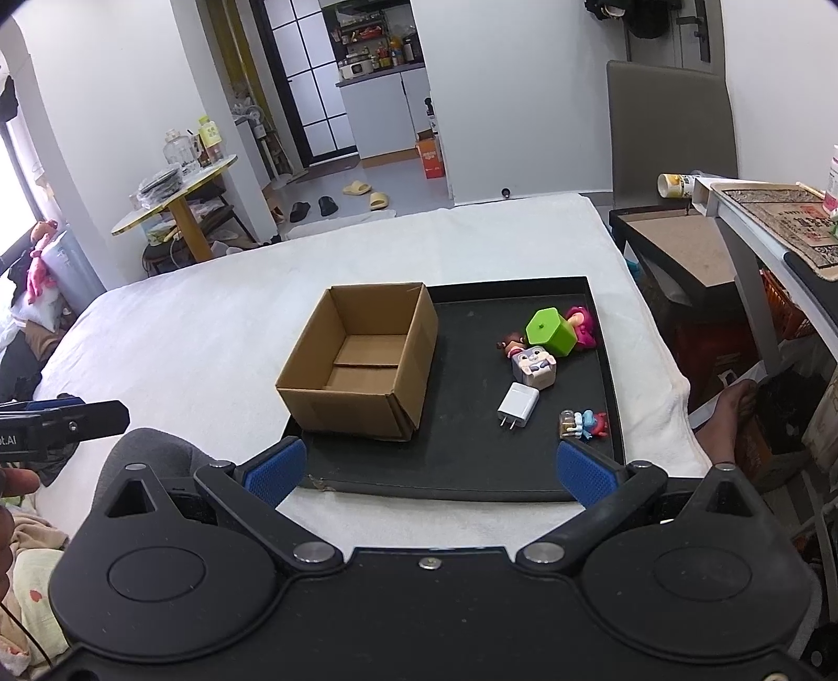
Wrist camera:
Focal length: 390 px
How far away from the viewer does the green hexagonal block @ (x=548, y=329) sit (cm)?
roughly 48.3 centimetres

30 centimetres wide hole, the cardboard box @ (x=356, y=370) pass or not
yep

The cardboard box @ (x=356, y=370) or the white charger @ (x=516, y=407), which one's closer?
the white charger

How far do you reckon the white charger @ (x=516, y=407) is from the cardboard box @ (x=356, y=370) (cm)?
roughly 24.0 centimetres

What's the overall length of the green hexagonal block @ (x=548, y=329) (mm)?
roughly 66 millimetres

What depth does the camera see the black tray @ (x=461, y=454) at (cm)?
roughly 44.7 centimetres

